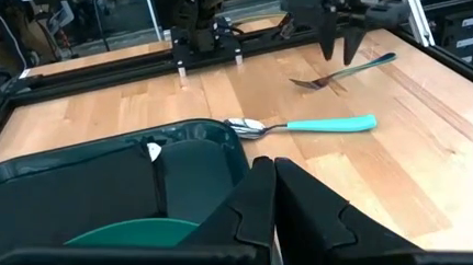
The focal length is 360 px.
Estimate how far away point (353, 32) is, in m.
0.47
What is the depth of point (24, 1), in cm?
90.5
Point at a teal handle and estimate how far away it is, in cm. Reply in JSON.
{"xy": [356, 124], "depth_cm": 45.0}
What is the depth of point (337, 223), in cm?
6.6
